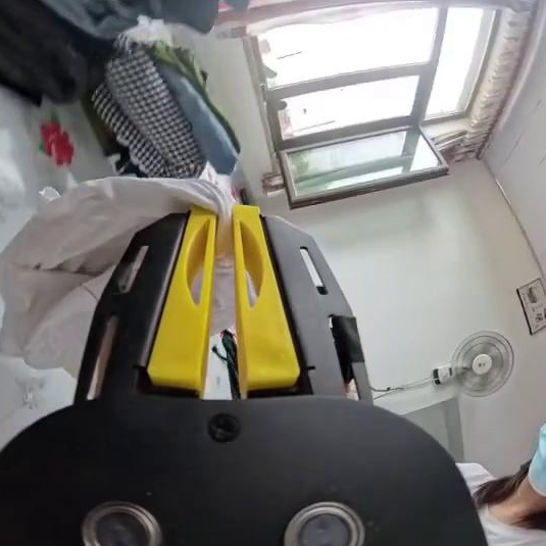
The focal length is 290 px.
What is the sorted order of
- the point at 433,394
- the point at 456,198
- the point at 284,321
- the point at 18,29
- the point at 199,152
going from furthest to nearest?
1. the point at 456,198
2. the point at 433,394
3. the point at 199,152
4. the point at 18,29
5. the point at 284,321

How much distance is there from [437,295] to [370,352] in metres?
0.71

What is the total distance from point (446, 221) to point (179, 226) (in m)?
2.79

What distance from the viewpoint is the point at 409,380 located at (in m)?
2.06

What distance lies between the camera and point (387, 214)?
2.46m

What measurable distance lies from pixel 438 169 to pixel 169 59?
2.34m

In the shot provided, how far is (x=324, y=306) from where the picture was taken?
8.6cm

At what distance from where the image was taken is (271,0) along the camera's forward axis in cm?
100.9

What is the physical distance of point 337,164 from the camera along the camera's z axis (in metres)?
2.48

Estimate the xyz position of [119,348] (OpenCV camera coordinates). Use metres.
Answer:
(-0.038, 0.021, 0.066)

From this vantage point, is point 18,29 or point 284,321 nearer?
point 284,321

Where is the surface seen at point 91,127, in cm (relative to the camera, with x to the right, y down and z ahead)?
(-33.8, -26.1, 41.6)

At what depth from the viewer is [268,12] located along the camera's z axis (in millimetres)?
1062

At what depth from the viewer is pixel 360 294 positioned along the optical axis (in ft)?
7.62

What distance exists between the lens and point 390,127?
7.526ft

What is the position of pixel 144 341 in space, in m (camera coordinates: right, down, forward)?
(-0.032, 0.019, 0.069)

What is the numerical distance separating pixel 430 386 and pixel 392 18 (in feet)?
8.61

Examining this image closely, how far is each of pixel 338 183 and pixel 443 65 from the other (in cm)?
138.0

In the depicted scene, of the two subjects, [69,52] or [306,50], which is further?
[306,50]

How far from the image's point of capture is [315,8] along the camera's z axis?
1.08 meters

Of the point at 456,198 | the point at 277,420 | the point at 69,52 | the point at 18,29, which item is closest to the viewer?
the point at 277,420

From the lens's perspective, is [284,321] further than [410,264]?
No

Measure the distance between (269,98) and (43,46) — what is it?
196.0cm
